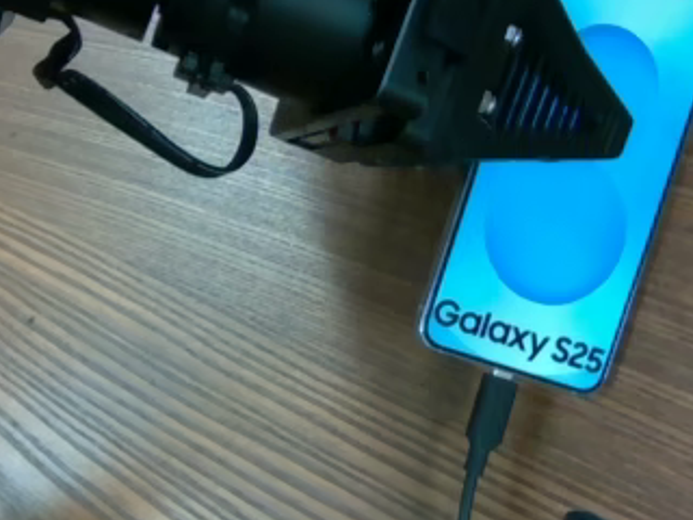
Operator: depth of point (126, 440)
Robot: 31.9 cm
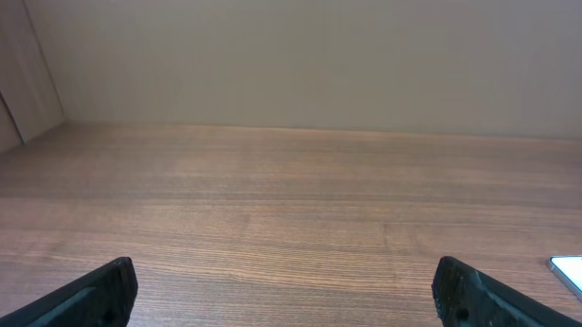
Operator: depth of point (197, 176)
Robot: 47.0 cm
